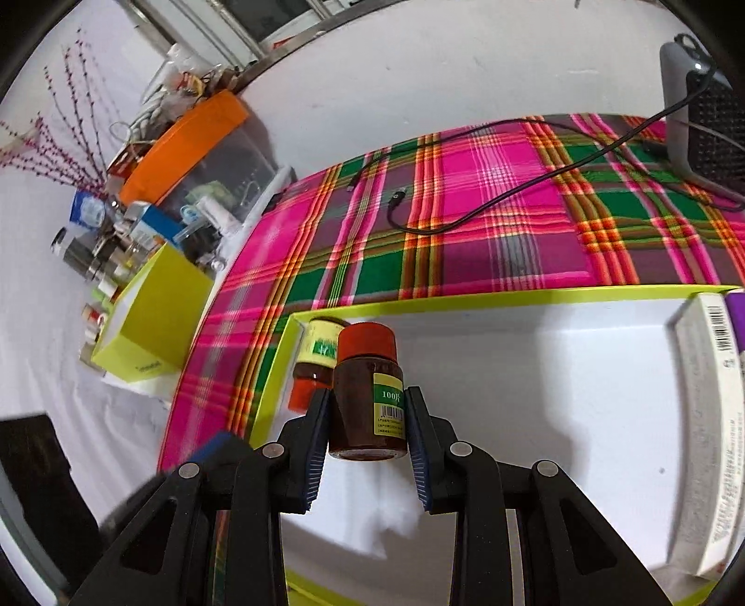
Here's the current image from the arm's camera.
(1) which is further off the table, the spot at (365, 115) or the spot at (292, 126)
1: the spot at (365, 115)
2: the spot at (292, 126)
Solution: 2
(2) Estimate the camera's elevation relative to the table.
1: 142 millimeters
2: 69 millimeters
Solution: 1
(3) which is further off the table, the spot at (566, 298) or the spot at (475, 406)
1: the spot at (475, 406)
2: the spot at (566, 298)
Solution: 2
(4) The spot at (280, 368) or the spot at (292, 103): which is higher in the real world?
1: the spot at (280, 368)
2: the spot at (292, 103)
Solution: 2
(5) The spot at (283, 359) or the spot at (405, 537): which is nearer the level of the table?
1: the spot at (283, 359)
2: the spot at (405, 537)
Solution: 2
